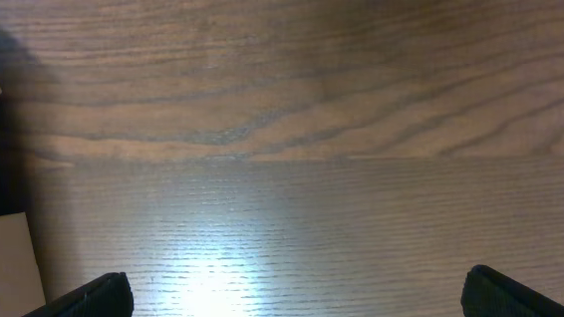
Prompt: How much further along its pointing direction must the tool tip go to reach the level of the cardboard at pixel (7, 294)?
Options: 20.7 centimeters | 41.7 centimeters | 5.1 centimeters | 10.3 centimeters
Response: 10.3 centimeters

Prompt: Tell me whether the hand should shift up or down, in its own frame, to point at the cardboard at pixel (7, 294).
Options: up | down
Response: down

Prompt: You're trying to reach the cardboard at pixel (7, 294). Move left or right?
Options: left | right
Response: left

